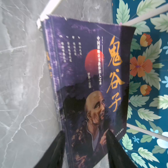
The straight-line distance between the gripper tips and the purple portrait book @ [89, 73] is 7.4 cm.
